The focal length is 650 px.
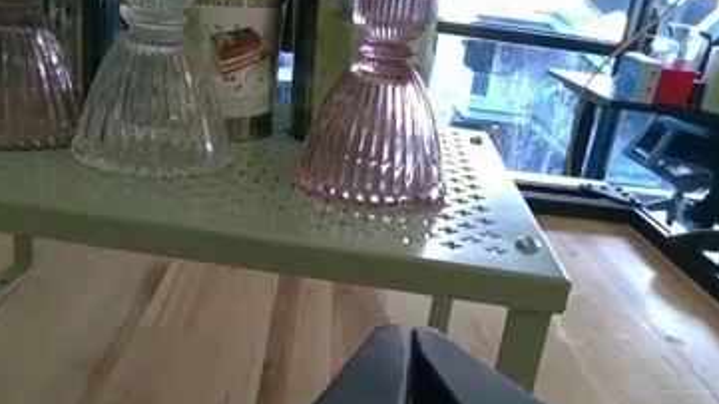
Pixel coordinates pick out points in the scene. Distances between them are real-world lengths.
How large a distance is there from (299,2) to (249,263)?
0.180 meters

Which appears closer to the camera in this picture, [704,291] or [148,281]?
[148,281]

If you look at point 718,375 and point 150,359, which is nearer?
point 150,359

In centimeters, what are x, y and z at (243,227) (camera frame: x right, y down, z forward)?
(-3.6, 0.8, 20.1)

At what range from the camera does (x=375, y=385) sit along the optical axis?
3.15 inches

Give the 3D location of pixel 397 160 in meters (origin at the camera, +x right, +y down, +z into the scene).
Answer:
(0.014, -0.015, 0.245)

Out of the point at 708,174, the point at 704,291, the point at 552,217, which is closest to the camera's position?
the point at 704,291

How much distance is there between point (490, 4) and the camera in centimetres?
364.9

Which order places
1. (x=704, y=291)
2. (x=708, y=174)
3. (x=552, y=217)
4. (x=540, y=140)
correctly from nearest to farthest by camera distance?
(x=704, y=291) → (x=552, y=217) → (x=708, y=174) → (x=540, y=140)

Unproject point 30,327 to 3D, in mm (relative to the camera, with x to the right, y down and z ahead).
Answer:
(-208, 80, 401)

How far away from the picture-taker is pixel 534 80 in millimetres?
3711

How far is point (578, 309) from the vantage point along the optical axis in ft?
1.774

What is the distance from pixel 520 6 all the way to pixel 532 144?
30.00 inches

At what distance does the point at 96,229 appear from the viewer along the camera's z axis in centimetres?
20.0

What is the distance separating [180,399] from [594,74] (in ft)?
8.604

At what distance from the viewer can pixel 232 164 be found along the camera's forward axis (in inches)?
10.69

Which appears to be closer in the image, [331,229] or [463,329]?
[331,229]

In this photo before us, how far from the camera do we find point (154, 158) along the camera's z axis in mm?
240

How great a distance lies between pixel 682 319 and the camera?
21.66 inches

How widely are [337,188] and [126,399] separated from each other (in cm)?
19.5

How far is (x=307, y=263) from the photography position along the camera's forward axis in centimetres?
19.7

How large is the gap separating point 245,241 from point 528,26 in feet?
12.307

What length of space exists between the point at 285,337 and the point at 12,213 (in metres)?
0.254
